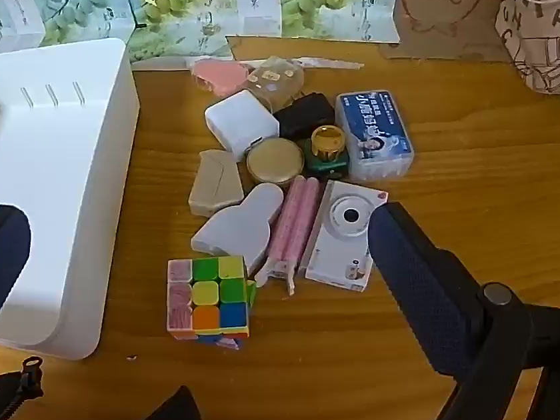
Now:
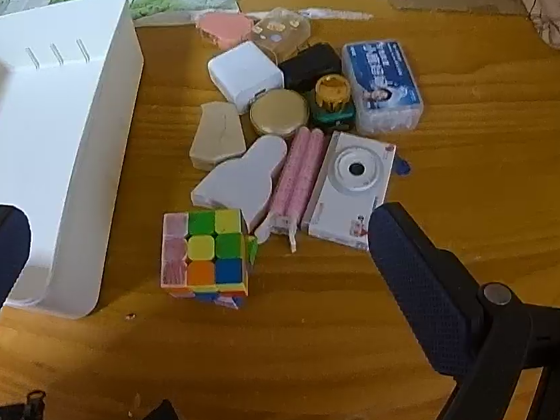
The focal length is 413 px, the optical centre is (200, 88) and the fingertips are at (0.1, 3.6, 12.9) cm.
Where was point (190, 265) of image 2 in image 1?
[195, 309]
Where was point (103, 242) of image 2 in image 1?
[103, 285]
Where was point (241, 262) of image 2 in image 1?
[244, 306]
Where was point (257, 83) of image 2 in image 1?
[254, 131]
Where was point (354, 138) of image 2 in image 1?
[348, 186]
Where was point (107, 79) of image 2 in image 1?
[110, 123]
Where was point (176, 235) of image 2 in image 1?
[180, 281]
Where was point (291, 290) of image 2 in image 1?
[290, 331]
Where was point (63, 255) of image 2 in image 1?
[70, 298]
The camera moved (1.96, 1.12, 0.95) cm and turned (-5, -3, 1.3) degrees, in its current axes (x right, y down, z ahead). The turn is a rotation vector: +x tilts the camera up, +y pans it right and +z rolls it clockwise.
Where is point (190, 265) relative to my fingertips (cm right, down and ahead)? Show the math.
Match in image 1: (195, 309)
Lens distortion: noticeable, but triangulation still works here
Without the rotation = (195, 309) rotated by (5, 3, -1.3) degrees = (221, 265)
Parallax in x = 221 - 190 = 31 px
Pixels from centre = 221 - 200 = 21 px
Depth = (focal length · move right - pixels from centre · move ahead) / parallax = (413 · 1.96 - 21 · 0.95) / 31 = (809.48 - 19.95) / 31 = 789.53 / 31 = 25.5 cm
Right of the camera ≈ -0.7 cm
Down from the camera ≈ 11.7 cm
Offset = (right, down, depth) - fingertips = (-0.7, 11.7, 25.5) - (0.1, 3.6, 12.9) = (-0.8, 8.1, 12.6) cm
Would closing now pinch that exact spot? no
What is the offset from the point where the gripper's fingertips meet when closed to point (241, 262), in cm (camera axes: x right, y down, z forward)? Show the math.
Match in image 1: (244, 306)
Lens distortion: too large to triangulate
Estimated depth ≈ 24.7 cm
Right of the camera ≈ 2.6 cm
Down from the camera ≈ 11.1 cm
Offset = (right, down, depth) - fingertips = (2.6, 11.1, 24.7) - (0.1, 3.6, 12.9) = (2.5, 7.5, 11.8) cm
Would closing now pinch that exact spot? no
